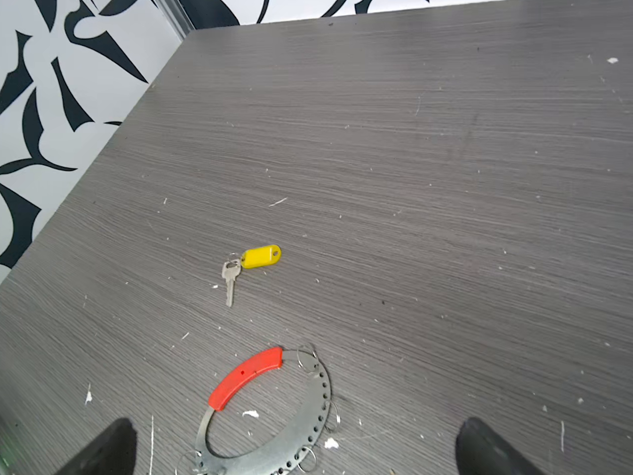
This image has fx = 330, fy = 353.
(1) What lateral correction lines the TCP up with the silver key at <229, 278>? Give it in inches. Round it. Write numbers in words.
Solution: Three inches left.
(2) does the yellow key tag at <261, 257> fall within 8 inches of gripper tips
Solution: No.
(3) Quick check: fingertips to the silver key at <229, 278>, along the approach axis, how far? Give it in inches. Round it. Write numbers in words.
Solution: Ten inches.
